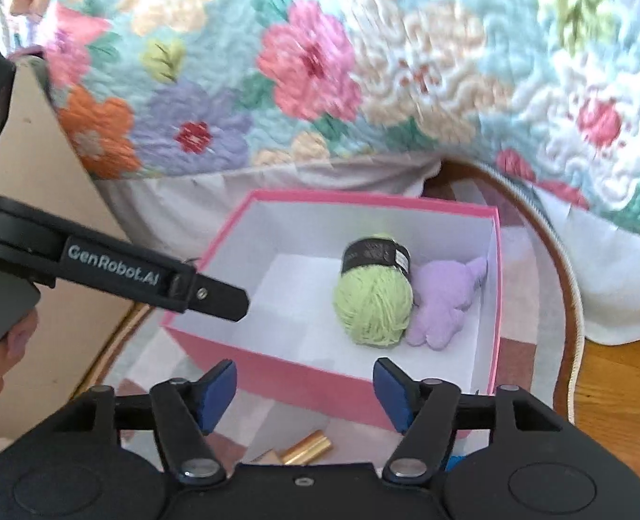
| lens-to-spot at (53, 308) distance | 0.348 m |
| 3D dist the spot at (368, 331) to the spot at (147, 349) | 0.289 m |
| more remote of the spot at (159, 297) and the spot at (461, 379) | The spot at (461, 379) |
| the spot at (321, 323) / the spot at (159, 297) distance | 0.275 m |
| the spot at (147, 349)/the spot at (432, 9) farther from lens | The spot at (147, 349) |
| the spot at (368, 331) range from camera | 0.330 m |
